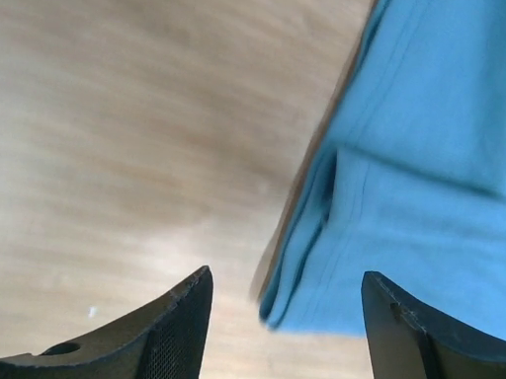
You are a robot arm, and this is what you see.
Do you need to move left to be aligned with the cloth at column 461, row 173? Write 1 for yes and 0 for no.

0

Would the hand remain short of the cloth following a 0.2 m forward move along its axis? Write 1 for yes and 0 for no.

0

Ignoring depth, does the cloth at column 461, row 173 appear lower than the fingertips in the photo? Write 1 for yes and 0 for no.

0

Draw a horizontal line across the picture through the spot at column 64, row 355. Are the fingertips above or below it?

above

